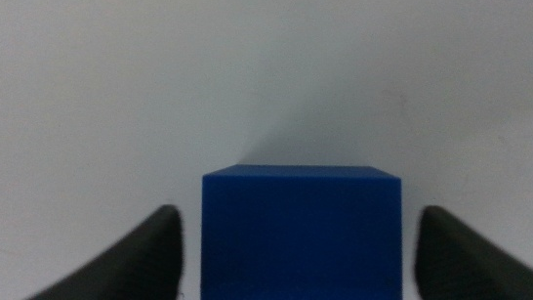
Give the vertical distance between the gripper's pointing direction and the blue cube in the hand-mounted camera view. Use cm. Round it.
up by 1 cm
